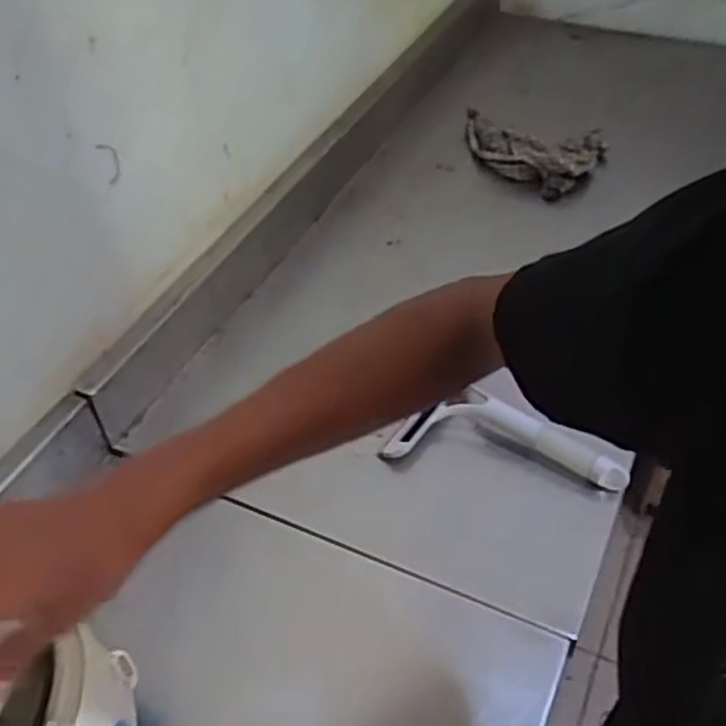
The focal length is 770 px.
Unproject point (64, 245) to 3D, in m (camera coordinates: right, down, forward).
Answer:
(-0.315, -0.124, 0.810)

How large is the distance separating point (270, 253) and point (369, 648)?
1.766 ft

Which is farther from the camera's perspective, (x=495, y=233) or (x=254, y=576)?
(x=495, y=233)

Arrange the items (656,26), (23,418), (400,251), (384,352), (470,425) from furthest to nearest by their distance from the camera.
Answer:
(656,26), (400,251), (470,425), (23,418), (384,352)

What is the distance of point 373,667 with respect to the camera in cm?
84.9

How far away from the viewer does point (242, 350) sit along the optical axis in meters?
1.09

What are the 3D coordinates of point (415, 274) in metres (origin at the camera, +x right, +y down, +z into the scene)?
(0.087, -0.145, 1.261)

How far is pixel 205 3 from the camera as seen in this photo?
3.431 ft

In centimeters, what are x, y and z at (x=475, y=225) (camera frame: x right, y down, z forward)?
(18.4, -22.6, 126.0)

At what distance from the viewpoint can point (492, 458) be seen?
893 millimetres

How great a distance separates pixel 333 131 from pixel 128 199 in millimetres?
437

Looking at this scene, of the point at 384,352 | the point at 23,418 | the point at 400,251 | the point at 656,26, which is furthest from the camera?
the point at 656,26

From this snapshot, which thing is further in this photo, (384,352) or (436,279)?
(436,279)

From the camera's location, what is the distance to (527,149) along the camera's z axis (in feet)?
3.99

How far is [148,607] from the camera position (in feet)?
2.60

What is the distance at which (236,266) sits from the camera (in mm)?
1026

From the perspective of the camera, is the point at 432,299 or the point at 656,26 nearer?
the point at 432,299

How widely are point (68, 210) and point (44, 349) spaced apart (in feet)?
0.49

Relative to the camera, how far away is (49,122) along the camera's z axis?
28.82 inches

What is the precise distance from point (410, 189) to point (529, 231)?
0.21 m

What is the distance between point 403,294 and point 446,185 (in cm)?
19.0

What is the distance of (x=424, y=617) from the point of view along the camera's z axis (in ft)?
2.77

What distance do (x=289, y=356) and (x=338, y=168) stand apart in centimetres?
30.4
